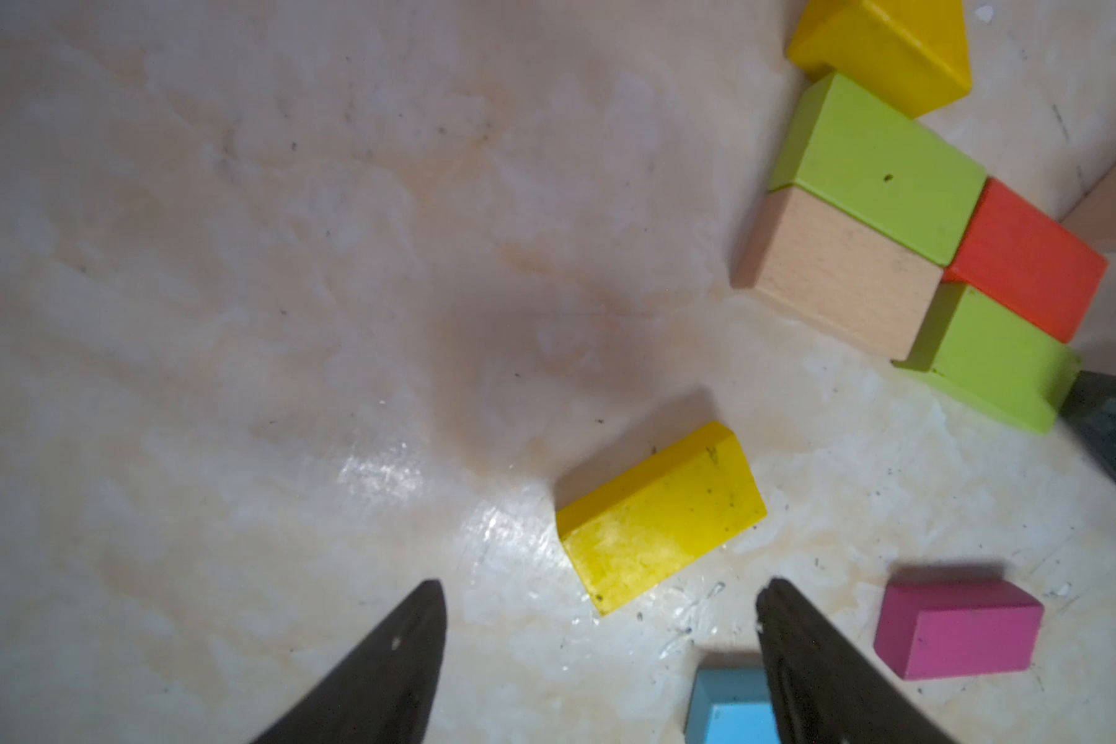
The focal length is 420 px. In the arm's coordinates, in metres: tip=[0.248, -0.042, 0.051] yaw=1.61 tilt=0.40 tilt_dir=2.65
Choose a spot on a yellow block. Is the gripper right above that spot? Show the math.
Yellow block: at (658, 516)
Spot straight below the gripper: (582, 539)
Gap right in the image ≈ 0.023 m
Gap up in the image ≈ 0.005 m
Image right, in the arm's axes = (cos(yaw), sin(yaw)) = (cos(1.61), sin(1.61)) = (-0.039, 0.999)
Image up, in the arm's axes = (-sin(yaw), cos(yaw)) = (-0.999, -0.039)
Move = gap right * image right + gap up * image up = 0.023 * (-0.039, 0.999) + 0.005 * (-0.999, -0.039) = (-0.006, 0.023) m
Goal = tip + move = (0.248, -0.042) + (-0.006, 0.023) = (0.242, -0.019) m
Distance to move = sqrt((-0.006)^2 + 0.023^2) = 0.024 m
Lined up (within 0.02 m)? 0.024 >= 0.02, so no
